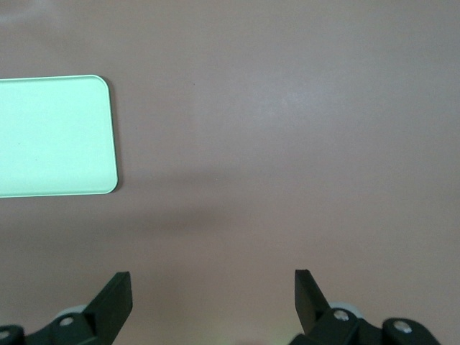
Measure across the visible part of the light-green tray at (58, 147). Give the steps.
Actual span ~ 26.7 cm
Edges: (54, 77), (58, 195)
Apparent span = sqrt((58 - 54)**2 + (195 - 77)**2) = 118 px
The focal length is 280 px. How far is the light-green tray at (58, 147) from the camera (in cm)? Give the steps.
Distance from the camera = focal length * actual span / apparent span = 280 * 26.7 / 118 = 63.4 cm
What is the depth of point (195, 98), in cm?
61.4
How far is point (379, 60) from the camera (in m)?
0.59
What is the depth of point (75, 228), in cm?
66.5
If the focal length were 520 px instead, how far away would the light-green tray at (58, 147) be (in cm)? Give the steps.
Distance from the camera = focal length * actual span / apparent span = 520 * 26.7 / 118 = 117.7 cm
